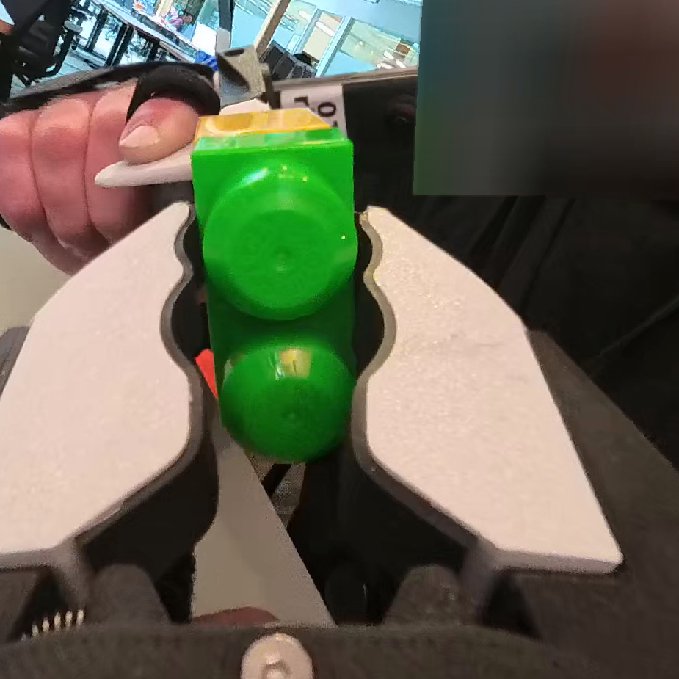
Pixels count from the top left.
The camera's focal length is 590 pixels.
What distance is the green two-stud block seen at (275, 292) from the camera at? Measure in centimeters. 10.7 centimeters
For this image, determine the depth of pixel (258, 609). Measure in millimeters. 310 millimeters
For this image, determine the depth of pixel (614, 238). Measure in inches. 12.5 inches
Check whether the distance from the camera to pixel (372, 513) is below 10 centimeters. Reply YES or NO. YES
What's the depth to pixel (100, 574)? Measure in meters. 0.065 meters
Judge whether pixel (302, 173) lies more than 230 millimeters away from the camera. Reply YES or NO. NO
